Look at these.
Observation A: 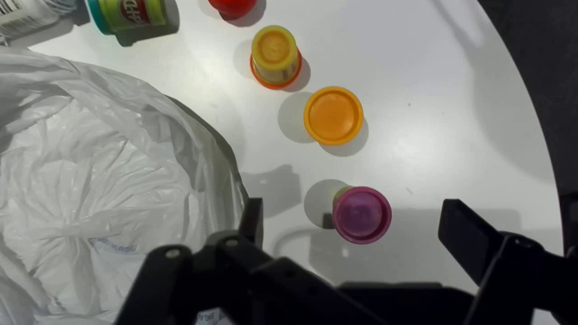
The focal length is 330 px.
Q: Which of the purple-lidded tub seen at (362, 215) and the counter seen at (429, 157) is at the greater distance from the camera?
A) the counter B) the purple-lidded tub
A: A
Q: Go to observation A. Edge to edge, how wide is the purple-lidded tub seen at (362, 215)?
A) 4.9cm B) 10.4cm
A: A
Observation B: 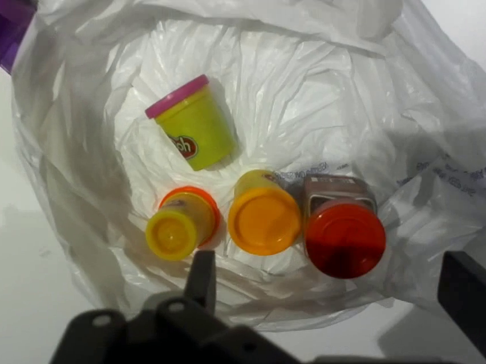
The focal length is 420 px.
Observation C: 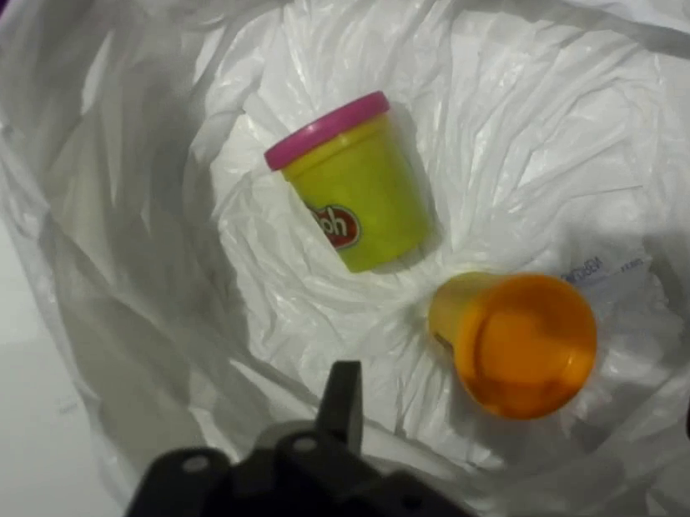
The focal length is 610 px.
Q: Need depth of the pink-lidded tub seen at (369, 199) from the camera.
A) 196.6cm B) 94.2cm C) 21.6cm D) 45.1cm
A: C
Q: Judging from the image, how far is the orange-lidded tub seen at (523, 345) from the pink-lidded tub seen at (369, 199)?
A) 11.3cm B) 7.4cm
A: B
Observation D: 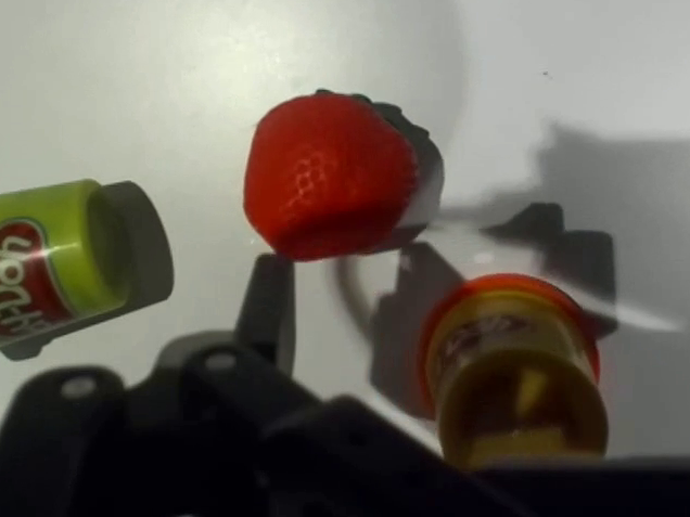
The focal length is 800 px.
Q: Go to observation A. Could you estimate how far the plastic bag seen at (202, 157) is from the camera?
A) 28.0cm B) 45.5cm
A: A
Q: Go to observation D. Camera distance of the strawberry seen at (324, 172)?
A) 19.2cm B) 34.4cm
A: A
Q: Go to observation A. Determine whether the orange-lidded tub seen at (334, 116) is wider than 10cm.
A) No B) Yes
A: A
